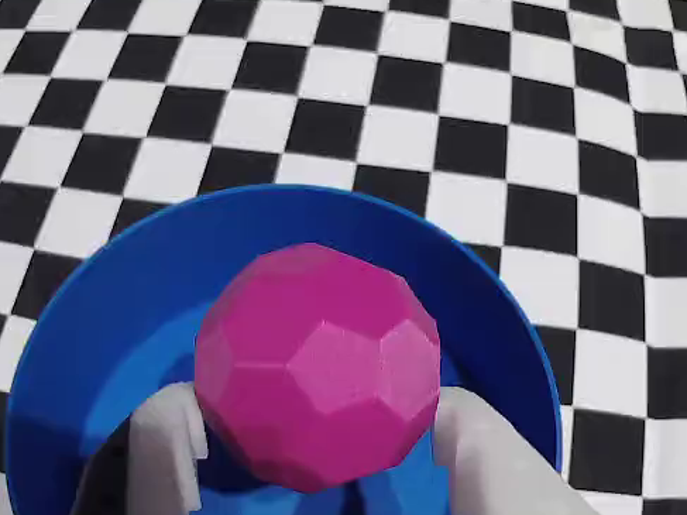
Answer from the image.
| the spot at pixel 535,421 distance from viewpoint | 13.8 centimetres |
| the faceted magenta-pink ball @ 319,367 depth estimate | 10.5 centimetres |
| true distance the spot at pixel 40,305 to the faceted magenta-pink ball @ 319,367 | 10.7 centimetres |
